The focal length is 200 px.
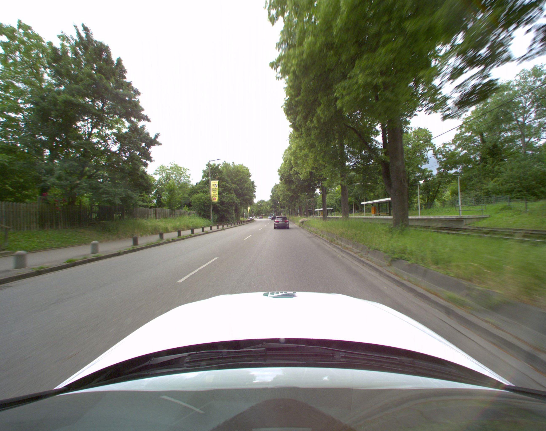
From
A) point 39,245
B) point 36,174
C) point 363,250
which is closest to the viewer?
point 363,250

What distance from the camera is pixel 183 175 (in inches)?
1542

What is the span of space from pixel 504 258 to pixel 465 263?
75 centimetres

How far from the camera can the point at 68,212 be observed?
1319cm

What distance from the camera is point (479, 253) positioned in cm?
372

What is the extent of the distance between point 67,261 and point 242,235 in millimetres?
10263

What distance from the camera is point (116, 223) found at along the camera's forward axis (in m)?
15.9

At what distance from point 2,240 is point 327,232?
52.9 feet

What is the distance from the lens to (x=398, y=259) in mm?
5165

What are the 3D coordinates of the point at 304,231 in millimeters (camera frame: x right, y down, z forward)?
(2644, 1628, 19669)

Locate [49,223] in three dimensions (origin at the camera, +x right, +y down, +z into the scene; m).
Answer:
(-13.45, 0.55, 12.09)

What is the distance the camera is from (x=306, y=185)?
24.4 m

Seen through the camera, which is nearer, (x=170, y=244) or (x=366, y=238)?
(x=366, y=238)

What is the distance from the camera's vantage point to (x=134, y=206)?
60.2 feet

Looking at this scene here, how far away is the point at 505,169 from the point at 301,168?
1087 inches

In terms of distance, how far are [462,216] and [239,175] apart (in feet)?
162

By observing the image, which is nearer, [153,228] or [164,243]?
[164,243]

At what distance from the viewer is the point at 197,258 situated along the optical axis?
7.53 meters

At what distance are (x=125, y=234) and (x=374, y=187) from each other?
1749 centimetres

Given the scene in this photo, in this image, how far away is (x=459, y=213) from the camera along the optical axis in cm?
2141

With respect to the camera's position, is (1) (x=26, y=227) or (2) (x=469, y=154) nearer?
(1) (x=26, y=227)

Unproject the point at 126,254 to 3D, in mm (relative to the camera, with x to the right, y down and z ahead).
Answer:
(-7206, 1888, 9803)

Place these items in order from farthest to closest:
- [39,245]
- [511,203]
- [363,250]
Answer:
1. [511,203]
2. [39,245]
3. [363,250]
